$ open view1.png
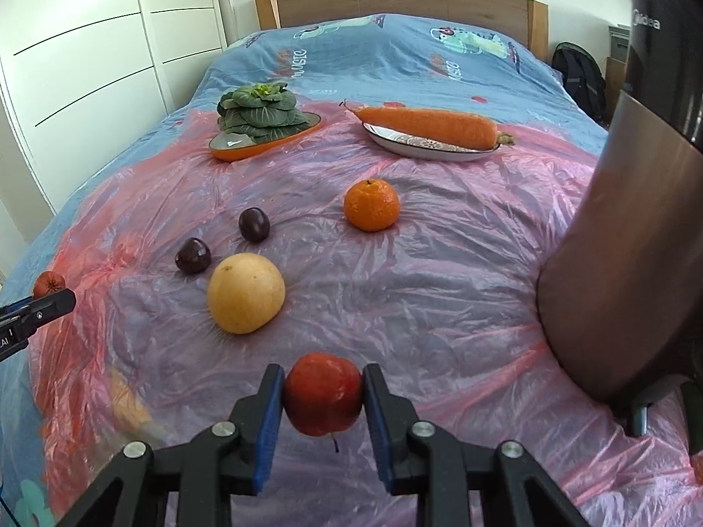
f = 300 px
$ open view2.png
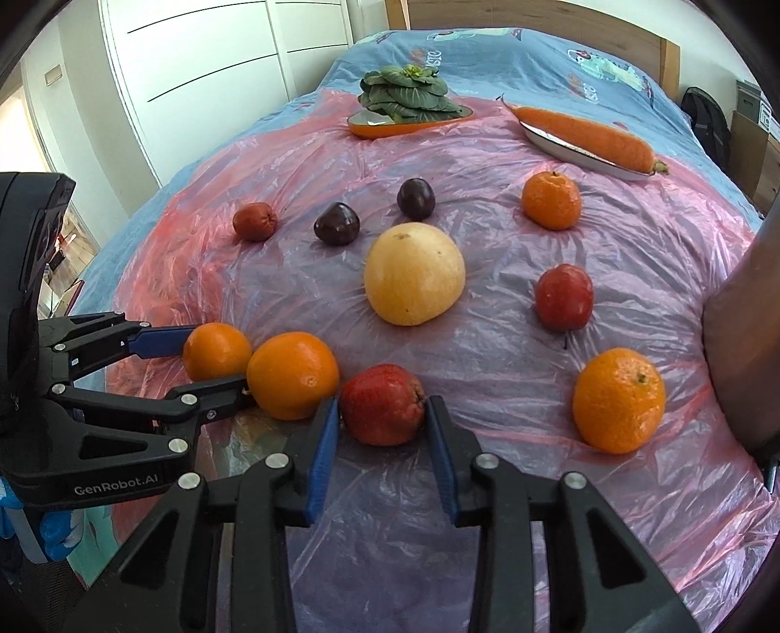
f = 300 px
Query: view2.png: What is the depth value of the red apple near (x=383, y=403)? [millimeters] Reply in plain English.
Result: Looks like 104 millimetres.
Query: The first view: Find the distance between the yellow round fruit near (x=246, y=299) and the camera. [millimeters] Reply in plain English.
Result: 175 millimetres.
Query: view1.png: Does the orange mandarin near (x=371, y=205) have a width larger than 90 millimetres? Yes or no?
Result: No.
